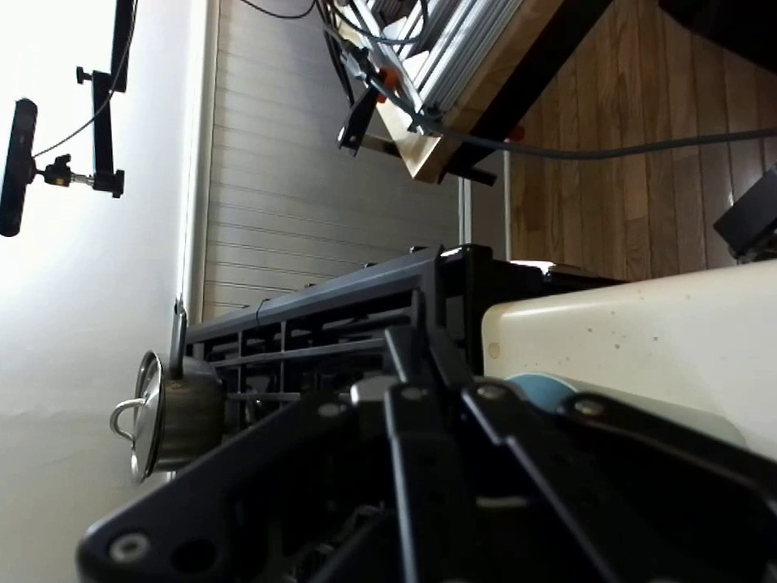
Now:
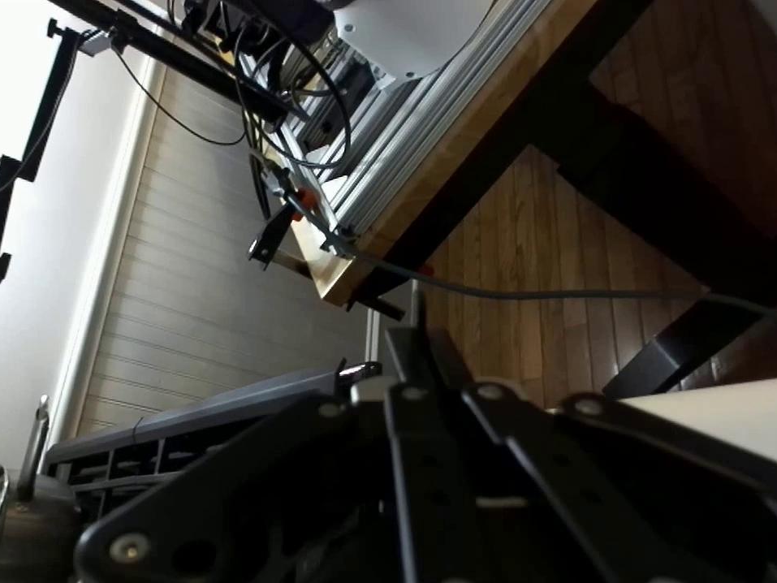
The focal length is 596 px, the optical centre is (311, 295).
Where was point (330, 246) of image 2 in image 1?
[416, 127]
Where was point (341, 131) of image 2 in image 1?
[417, 2]
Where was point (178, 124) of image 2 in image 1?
[244, 2]
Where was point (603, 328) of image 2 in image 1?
[718, 157]
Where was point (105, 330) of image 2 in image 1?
[209, 219]
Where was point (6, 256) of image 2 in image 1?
[120, 172]
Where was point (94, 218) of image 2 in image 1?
[182, 113]
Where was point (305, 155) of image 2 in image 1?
[382, 30]
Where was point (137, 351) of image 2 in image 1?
[243, 236]
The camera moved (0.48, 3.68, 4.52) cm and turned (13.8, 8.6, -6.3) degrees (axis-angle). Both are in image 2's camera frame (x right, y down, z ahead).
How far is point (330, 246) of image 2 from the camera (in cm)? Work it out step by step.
In image 1: (416, 127)
Lens distortion: small
Corrected for the turn = (416, 127) rotated by (-13.8, -8.6, 6.3) degrees = (332, 283)
Disparity in y = 283 - 246 = 37 px
Pixels from centre = 283 - 295 = -12 px
Depth = (focal length * move down - pixels from centre * move ahead) / disparity = (596 * 3.68 - (-12) * 4.52) / 37 = (2193.28 - (-54.24)) / 37 = 2247.52 / 37 = 60.7 cm
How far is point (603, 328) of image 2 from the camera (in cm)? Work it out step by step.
In image 1: (718, 157)
Lens distortion: small
Corrected for the turn = (718, 157) rotated by (-13.8, -8.6, 6.3) degrees = (596, 344)
Disparity in y = 344 - 328 = 16 px
Pixels from centre = 344 - 295 = 49 px
Depth = (focal length * move down - pixels from centre * move ahead) / disparity = (596 * 3.68 - 49 * 4.52) / 16 = (2193.28 - 221.48) / 16 = 1971.8 / 16 = 123.2 cm
